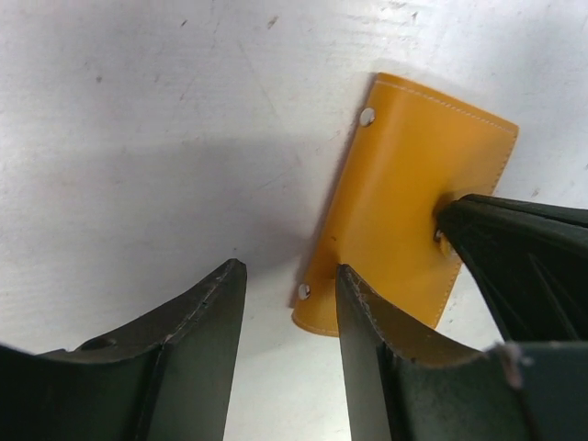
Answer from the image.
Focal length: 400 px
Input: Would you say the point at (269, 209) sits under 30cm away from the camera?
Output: yes
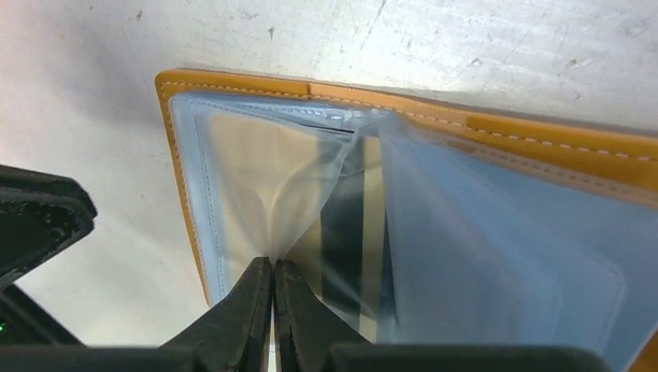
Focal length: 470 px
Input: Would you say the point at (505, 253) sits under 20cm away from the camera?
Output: yes
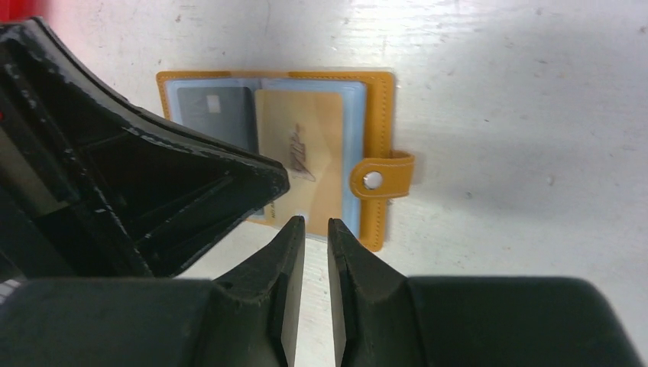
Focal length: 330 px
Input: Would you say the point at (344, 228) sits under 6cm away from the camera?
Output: no
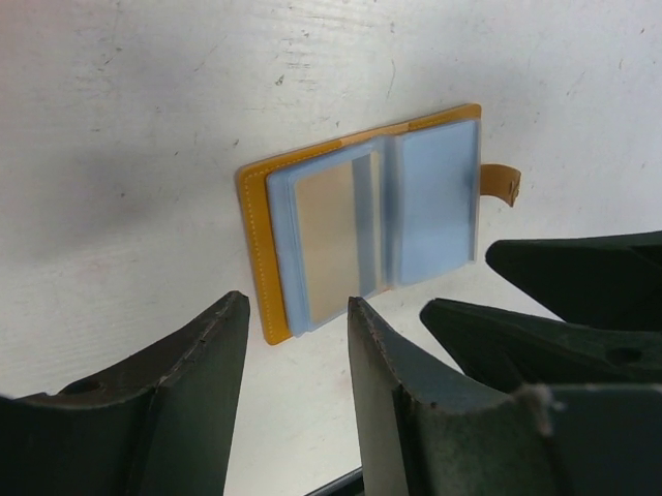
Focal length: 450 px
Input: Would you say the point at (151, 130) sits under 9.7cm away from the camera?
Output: no
